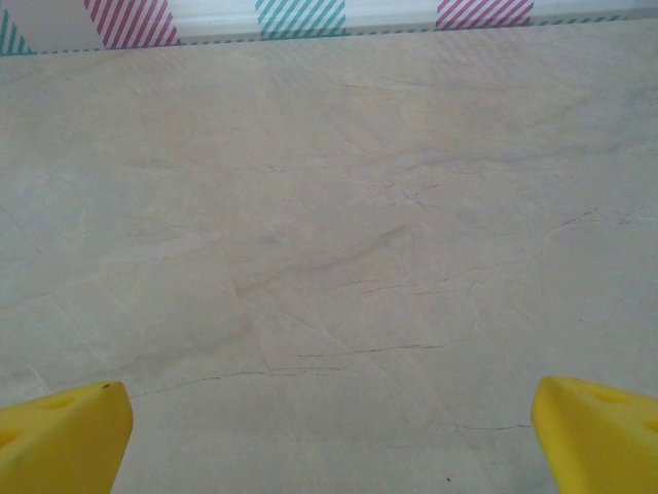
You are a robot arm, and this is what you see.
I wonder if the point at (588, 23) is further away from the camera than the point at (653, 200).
yes
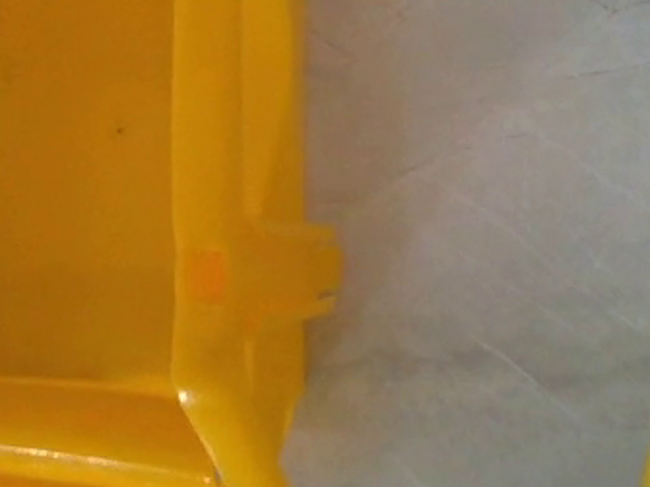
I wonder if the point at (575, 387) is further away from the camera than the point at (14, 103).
no
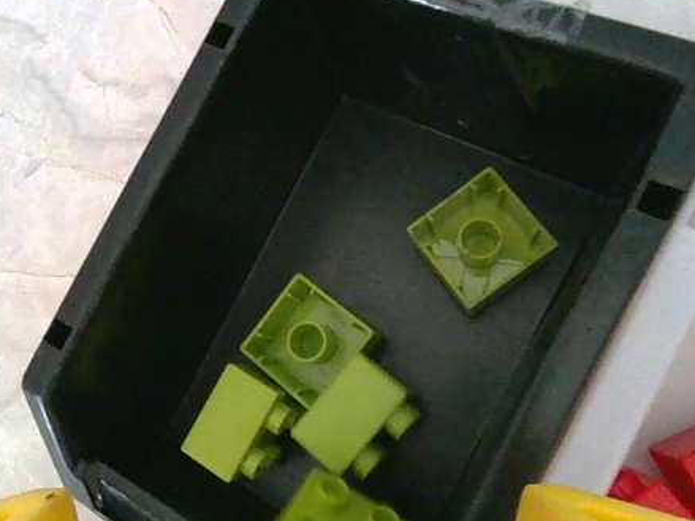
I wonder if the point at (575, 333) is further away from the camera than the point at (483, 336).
no
